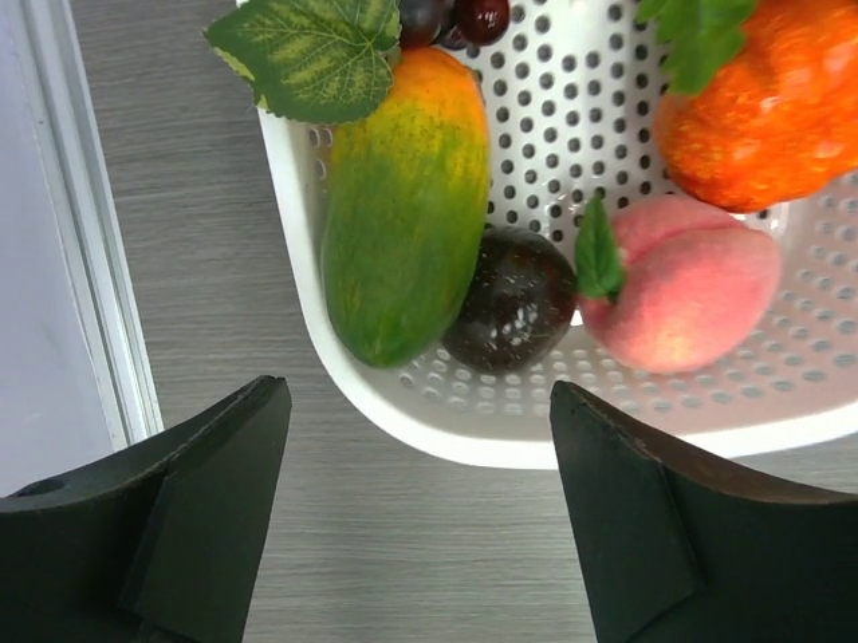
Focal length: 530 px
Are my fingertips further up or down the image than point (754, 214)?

Down.

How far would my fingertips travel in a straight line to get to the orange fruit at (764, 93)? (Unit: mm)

151 millimeters.

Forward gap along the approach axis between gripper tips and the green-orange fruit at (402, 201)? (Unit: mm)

49 millimeters.

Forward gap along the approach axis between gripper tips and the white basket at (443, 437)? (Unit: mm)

14 millimeters.

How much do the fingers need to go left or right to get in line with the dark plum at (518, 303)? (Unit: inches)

Right 1.5 inches.

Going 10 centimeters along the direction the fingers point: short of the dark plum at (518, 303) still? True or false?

False.

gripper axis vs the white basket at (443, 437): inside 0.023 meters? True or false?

False.

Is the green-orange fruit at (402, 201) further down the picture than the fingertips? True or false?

False.

